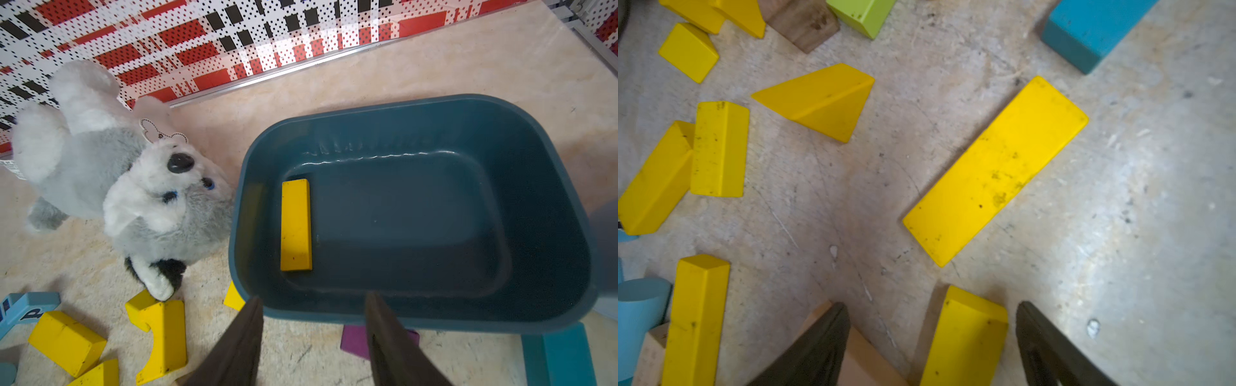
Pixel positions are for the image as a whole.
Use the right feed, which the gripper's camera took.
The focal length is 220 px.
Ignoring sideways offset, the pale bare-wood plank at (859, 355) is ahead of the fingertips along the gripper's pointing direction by 0.5 centimetres.
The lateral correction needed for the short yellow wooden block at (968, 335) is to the right.
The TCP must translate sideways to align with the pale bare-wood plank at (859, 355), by 3.9 centimetres to the left.
